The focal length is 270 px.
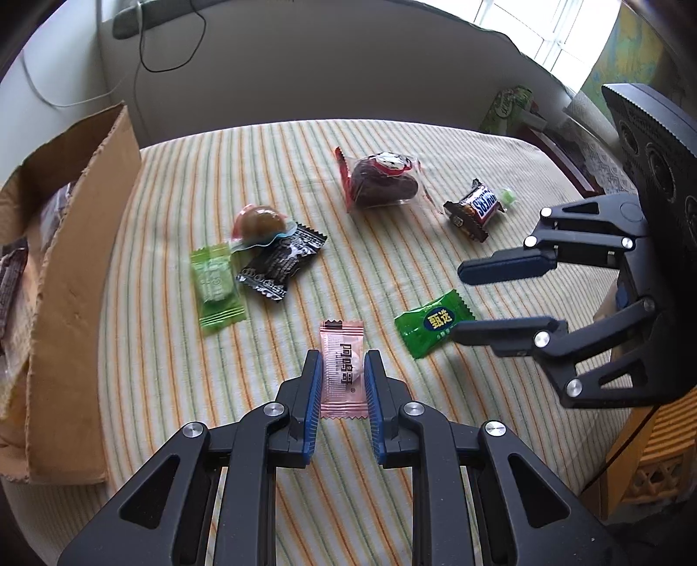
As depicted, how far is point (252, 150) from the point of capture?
194 mm

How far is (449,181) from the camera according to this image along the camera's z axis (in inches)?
8.58

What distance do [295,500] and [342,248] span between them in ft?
0.458

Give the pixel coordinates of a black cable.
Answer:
(170, 69)

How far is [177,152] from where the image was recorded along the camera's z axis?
0.182 metres

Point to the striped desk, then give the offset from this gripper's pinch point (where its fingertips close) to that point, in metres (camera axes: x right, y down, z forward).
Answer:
(183, 392), offset (-0.077, 0.014, -0.025)

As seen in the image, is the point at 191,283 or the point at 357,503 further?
the point at 191,283

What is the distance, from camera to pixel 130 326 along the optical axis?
11.3cm

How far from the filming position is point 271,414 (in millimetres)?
75

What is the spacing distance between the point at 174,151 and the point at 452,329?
0.850 ft

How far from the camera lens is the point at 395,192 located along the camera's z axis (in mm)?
167

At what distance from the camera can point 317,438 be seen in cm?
10.7

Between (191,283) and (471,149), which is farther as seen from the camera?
(471,149)

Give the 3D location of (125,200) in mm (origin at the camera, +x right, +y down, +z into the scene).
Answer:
(-165, -68, 145)

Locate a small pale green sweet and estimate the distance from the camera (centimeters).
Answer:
(507,197), 21.5 centimeters

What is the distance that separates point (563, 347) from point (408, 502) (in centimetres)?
10.0

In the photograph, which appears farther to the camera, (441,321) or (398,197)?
(398,197)

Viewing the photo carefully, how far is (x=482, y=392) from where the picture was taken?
131 mm

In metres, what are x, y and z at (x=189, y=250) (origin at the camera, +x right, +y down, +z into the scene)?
(-0.092, -0.024, 0.141)
